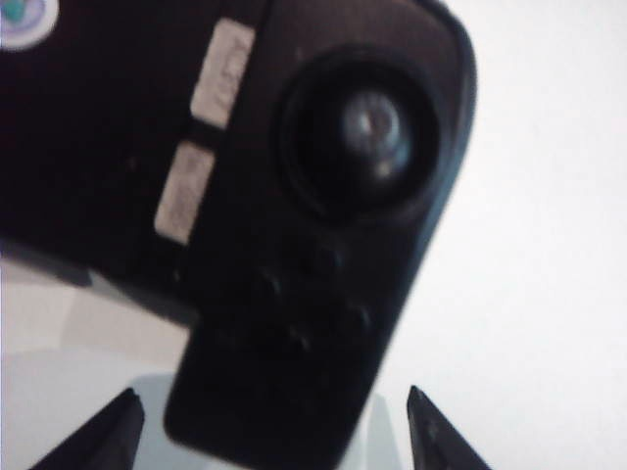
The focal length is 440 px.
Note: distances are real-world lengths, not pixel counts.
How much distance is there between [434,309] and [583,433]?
0.060m

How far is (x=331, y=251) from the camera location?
8.4 cm

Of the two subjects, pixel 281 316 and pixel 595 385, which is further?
pixel 595 385

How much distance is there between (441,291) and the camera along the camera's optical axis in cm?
12.6

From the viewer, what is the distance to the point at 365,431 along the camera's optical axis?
5.55 inches

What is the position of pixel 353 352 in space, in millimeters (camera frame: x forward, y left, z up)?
(87, -7, -23)

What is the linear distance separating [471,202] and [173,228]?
76 mm

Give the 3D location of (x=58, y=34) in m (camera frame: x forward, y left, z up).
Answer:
(0.090, 0.052, 0.040)

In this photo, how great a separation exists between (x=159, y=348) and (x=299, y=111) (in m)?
0.094

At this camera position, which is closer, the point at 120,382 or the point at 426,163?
the point at 426,163

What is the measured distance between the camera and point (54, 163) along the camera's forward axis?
9.4 cm

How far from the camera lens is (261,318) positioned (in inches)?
3.29

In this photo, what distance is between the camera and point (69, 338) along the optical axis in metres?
0.140

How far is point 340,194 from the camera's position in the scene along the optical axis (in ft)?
0.269

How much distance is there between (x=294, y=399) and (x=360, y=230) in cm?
3.5

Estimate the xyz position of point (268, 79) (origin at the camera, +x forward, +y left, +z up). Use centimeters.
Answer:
(8.3, 0.9, 2.8)

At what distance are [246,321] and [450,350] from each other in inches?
2.83

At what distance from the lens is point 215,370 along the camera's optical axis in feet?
0.283

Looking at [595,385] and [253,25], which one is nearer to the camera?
[253,25]

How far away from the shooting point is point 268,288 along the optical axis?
0.083 m

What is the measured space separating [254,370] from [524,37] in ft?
0.325
